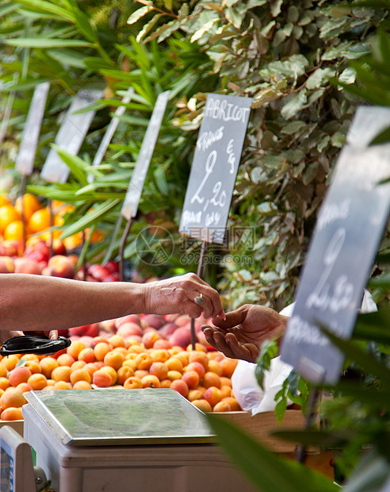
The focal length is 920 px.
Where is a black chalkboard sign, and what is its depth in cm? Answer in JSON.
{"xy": [214, 167], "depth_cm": 184.5}
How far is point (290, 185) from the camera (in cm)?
196.8
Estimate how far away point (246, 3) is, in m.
1.968
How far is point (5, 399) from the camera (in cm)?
166.4
